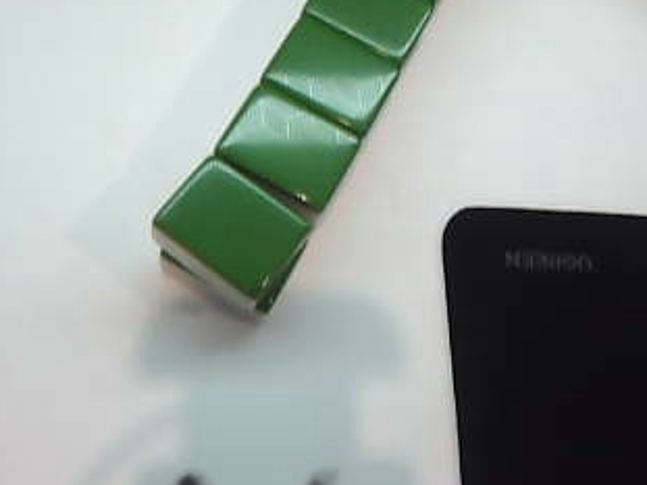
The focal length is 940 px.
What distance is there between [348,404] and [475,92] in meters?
0.144

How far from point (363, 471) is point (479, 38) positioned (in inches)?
7.51

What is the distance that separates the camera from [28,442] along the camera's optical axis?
32.6 centimetres

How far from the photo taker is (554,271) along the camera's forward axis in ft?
1.231

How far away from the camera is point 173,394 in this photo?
33.9 centimetres

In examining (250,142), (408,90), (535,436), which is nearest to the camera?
(250,142)

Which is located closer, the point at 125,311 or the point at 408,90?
the point at 125,311

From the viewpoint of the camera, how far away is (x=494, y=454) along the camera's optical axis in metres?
0.349

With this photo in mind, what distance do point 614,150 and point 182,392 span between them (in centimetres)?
20.7

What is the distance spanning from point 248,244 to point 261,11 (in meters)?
0.126

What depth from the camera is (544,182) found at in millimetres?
392

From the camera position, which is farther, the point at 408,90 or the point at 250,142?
the point at 408,90

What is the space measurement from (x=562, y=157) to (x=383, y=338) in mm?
113

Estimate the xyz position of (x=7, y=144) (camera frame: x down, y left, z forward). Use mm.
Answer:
(-37, 119, 356)

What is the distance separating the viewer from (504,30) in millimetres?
414

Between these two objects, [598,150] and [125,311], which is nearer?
[125,311]

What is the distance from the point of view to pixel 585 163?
0.399 m

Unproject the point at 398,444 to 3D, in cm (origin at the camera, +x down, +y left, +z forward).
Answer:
(7.2, -2.7, 34.7)

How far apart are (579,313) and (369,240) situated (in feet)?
0.284

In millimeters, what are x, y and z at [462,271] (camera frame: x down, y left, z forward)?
(11, -54, 369)

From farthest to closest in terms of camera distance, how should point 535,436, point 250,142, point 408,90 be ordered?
point 408,90 > point 535,436 > point 250,142

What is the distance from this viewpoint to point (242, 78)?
0.383m

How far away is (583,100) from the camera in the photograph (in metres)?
0.408
